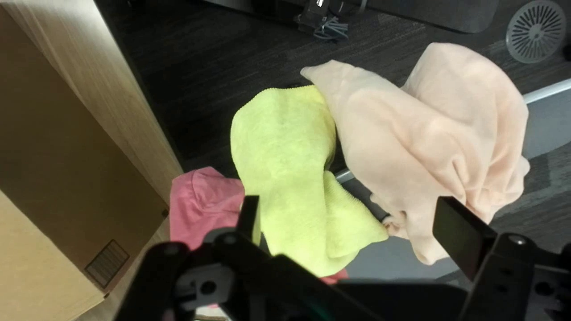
**Question:** Please give distance of the spot at (265, 63) from the spot at (410, 66).
A) 58.1 centimeters
B) 88.9 centimeters
**Answer:** A

**Question:** depth from camera for the peach shirt at pixel (428, 129)
A) 25.0 centimeters
B) 13.1 centimeters
**Answer:** A

**Question:** Depth estimate for the spot at (292, 160), please.
A) 63.3 centimeters
B) 299.8 centimeters
C) 137.7 centimeters
D) 29.1 centimeters
**Answer:** D

**Question:** Give me the range from the camera to the spot at (61, 212).
A) 20.9 centimeters
B) 30.0 centimeters
C) 62.0 centimeters
D) 43.1 centimeters
**Answer:** D

**Question:** Distance, the spot at (175, 29) to the peach shirt at pixel (428, 129)?
A) 255.7 centimeters
B) 123.7 centimeters
C) 59.8 centimeters
D) 28.9 centimeters
**Answer:** B

